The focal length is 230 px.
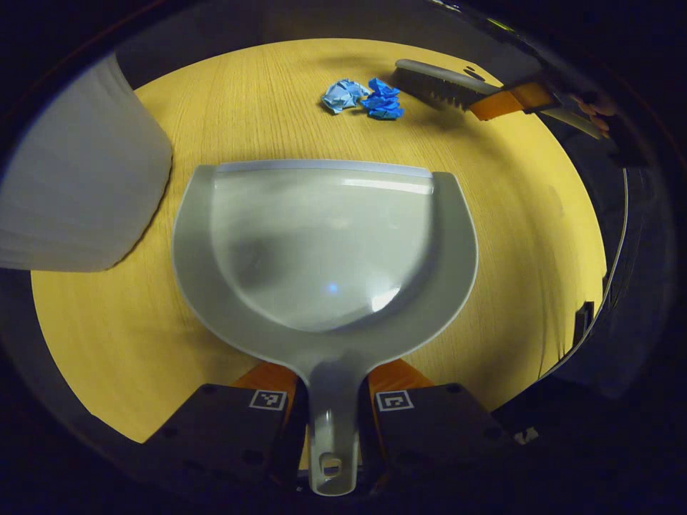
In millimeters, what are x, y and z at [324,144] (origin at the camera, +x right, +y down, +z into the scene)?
(-15, -113, 179)

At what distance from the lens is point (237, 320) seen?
12.2cm

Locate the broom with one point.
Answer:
(439, 82)

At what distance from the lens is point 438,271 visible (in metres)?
0.149

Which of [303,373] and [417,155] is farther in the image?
[417,155]

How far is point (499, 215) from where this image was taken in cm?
19.5

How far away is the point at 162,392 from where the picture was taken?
0.124m

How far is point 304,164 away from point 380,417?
17.2 centimetres

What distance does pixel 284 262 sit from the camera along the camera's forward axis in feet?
0.485

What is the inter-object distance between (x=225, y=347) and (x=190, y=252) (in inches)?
3.32

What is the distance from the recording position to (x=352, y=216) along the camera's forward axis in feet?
0.515

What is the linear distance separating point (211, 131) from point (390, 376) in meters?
0.268

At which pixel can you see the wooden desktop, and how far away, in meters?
(517, 237), 0.196 meters

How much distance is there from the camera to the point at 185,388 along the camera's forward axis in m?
0.131

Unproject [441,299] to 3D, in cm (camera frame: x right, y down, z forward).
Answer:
(6.3, 3.0, 13.4)

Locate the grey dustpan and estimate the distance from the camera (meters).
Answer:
(324,243), 0.153 meters

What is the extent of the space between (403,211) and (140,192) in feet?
0.667

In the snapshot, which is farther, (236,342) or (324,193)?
(324,193)

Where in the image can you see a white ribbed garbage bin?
(80, 186)

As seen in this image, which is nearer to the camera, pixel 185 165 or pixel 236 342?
pixel 236 342

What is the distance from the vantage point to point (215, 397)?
6.3cm
